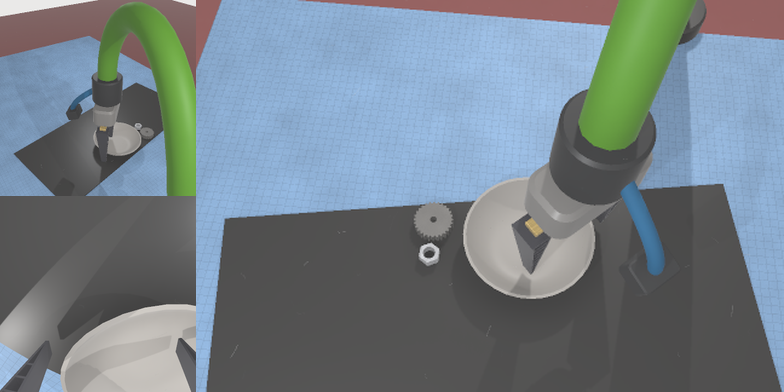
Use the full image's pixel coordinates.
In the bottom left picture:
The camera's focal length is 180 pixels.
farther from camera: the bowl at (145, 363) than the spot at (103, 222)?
yes
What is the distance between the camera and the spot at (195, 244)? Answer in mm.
100 mm
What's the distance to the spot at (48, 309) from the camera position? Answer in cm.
12.5 cm
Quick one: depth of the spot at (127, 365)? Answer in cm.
13.6 cm
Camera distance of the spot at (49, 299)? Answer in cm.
12.2 cm
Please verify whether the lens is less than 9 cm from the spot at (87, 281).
no
